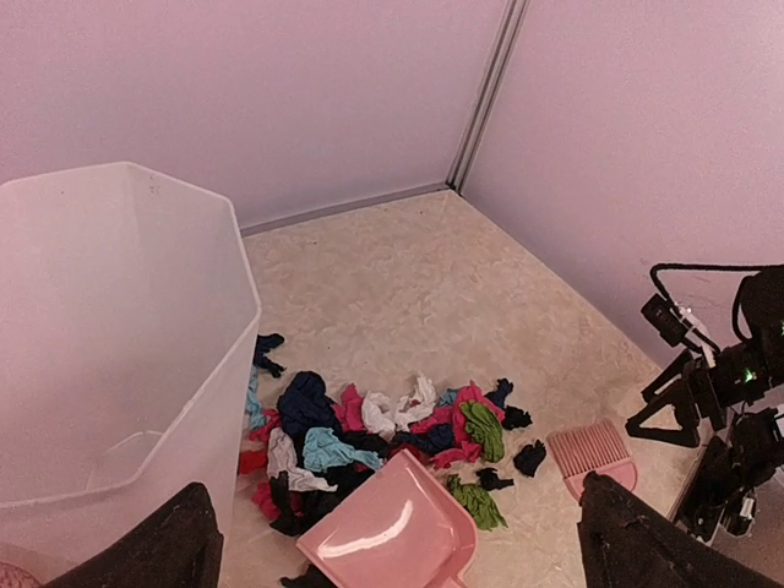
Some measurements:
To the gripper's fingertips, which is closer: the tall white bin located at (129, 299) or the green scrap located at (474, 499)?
The tall white bin
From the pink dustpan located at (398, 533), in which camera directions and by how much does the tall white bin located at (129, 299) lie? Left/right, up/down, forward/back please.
Left: 20.1 centimeters, up: 22.1 centimeters, back: 8.5 centimeters
